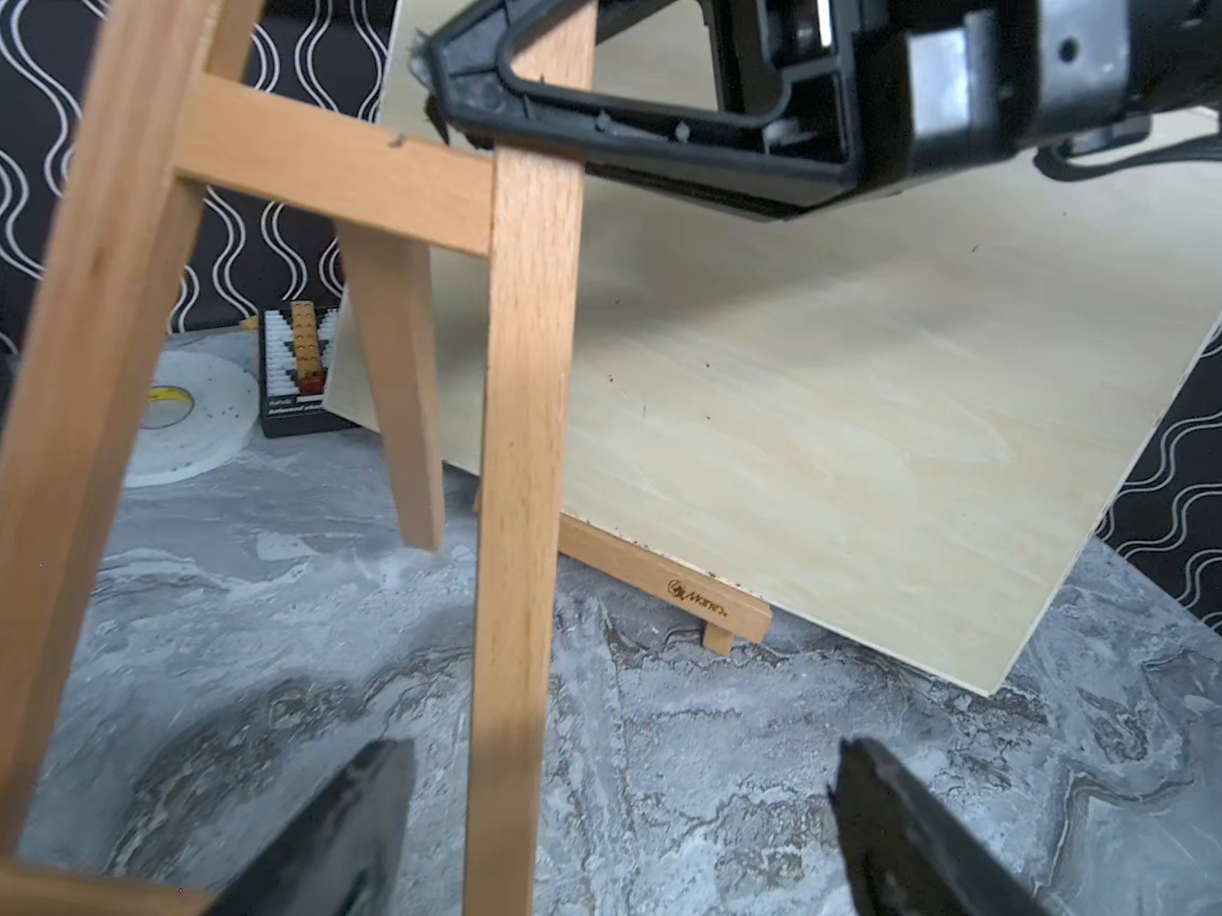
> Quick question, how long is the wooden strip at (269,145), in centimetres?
Roughly 6.5 cm
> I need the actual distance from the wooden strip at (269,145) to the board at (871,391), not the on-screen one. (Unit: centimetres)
Roughly 29.0 cm
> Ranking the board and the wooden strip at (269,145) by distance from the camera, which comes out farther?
The board
